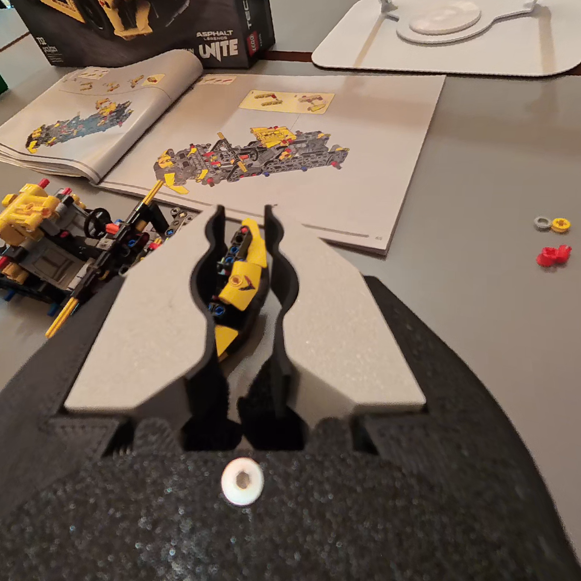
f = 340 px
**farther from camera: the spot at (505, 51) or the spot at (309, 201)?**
The spot at (505, 51).

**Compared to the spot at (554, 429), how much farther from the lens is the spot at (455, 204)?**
2.4 inches.

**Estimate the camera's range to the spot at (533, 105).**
10.2 inches.

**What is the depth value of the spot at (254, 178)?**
10.4 inches.

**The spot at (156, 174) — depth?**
11.1 inches.

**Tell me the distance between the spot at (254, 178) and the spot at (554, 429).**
8.7 inches.

